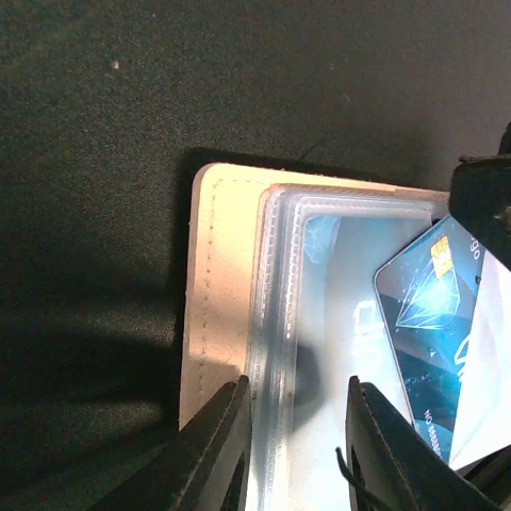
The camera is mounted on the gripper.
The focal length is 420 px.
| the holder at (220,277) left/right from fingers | Left by 1.6 centimeters |
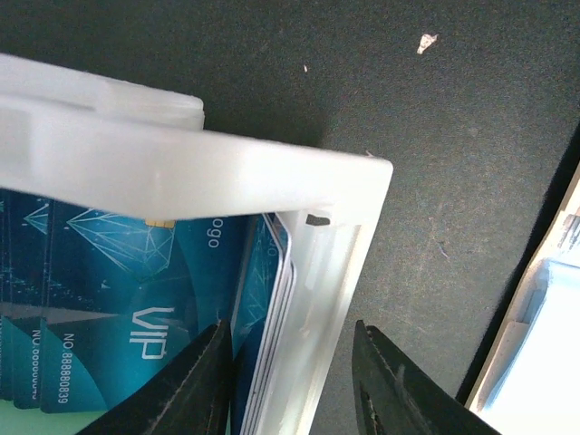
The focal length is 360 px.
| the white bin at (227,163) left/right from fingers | Left by 1.1 centimeters |
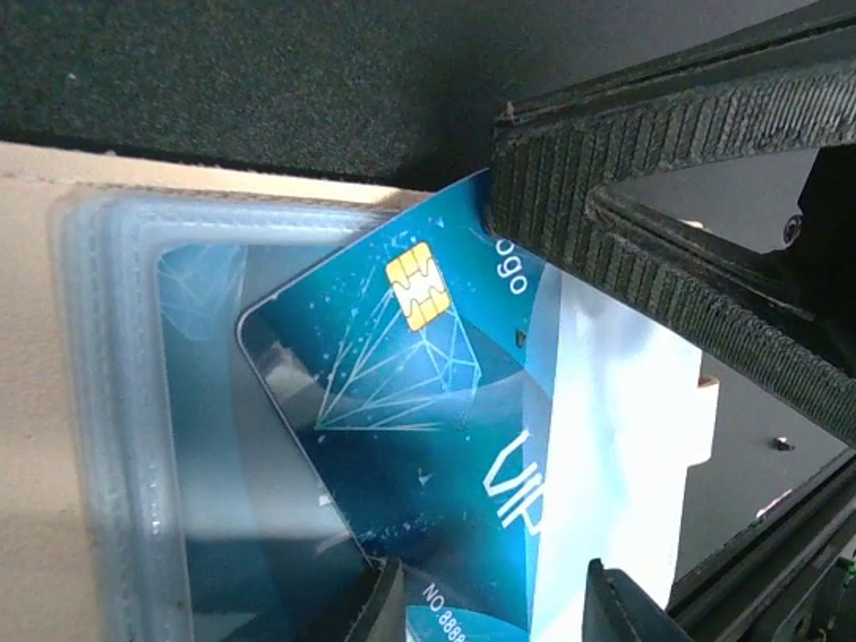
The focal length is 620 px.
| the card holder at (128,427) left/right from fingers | Left by 4.1 centimeters |
